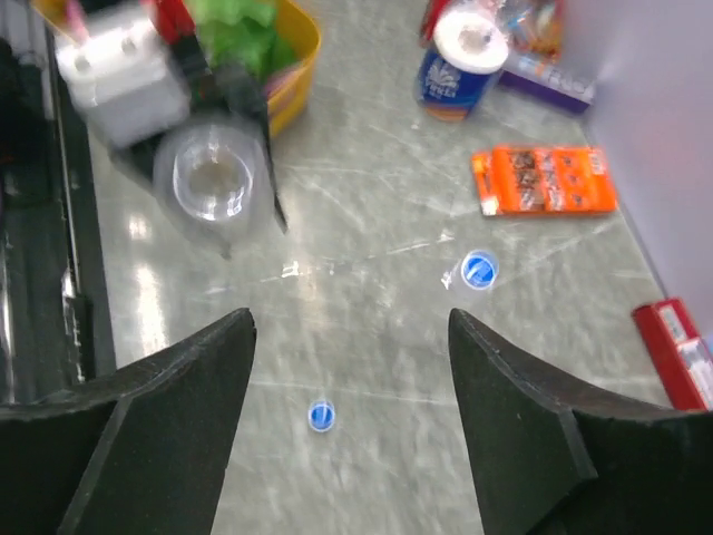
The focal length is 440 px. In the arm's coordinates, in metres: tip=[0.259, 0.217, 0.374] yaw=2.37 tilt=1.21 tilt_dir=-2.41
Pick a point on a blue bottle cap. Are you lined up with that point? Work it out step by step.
Blue bottle cap: pixel (320, 417)
Spot straight below the gripper: (301, 385)
Error right in the image ~ 0.022 m
Error up in the image ~ -0.034 m
Image right, in the arm's axes = (cos(yaw), sin(yaw)) = (cos(2.37), sin(2.37)) = (-0.717, 0.697)
Image up, in the arm's axes = (-sin(yaw), cos(yaw)) = (-0.697, -0.717)
Move = error right * image right + error up * image up = 0.022 * (-0.717, 0.697) + (-0.034) * (-0.697, -0.717) = (0.008, 0.040) m
Goal = tip + move = (0.259, 0.217) + (0.008, 0.040) = (0.267, 0.257) m
Distance to move = sqrt(0.008**2 + 0.040**2) = 0.041 m
Lined up (within 0.02 m)? 0.041 >= 0.02, so no
